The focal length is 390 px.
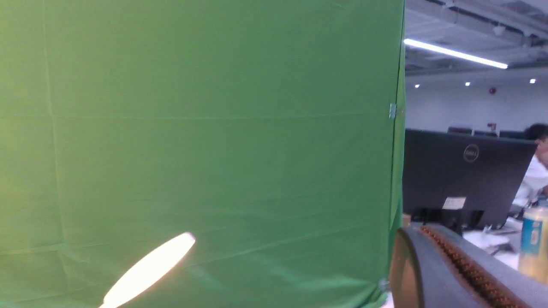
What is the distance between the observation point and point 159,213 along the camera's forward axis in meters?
0.632

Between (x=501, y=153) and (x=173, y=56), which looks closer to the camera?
(x=173, y=56)

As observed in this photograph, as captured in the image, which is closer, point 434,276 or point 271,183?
point 434,276

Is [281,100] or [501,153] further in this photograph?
[501,153]

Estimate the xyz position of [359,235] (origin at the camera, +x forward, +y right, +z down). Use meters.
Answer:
(0.855, 0.185, 0.170)

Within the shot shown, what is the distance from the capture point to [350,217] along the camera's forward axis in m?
0.835

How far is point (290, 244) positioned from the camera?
762 millimetres

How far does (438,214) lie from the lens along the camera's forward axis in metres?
1.323

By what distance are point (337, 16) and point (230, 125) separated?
30.3 cm

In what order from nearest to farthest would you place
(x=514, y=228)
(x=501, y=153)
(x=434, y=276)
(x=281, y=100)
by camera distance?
(x=434, y=276) → (x=281, y=100) → (x=501, y=153) → (x=514, y=228)

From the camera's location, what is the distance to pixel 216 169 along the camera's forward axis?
669mm

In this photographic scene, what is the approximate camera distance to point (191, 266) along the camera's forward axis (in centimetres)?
66.7

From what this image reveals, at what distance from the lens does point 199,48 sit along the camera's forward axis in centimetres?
62.8

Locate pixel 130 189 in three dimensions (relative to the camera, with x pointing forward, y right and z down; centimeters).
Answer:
(60.7, -22.7, 4.8)

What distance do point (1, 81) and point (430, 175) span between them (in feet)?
3.719

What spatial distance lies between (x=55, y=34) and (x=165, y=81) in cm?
15.7

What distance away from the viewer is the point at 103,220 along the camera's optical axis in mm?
595

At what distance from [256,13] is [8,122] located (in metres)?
0.409

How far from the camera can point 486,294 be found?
0.285 ft

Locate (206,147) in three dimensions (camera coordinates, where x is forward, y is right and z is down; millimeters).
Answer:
(656, -118, -19)

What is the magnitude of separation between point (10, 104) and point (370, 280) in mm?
763

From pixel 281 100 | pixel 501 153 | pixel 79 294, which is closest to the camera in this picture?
pixel 79 294

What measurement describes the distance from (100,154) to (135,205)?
97 millimetres
